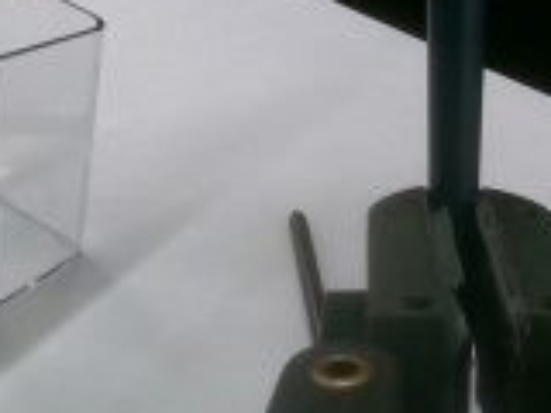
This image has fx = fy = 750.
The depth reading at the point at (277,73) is 16.2 in.
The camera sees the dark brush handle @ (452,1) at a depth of 3.4 in.
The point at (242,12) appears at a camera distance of 18.5 in.
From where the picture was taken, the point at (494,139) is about 16.1 in away.
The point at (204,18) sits 17.6 in from the camera.
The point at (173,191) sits 12.1 in from the camera.
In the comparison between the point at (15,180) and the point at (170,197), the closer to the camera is the point at (15,180).
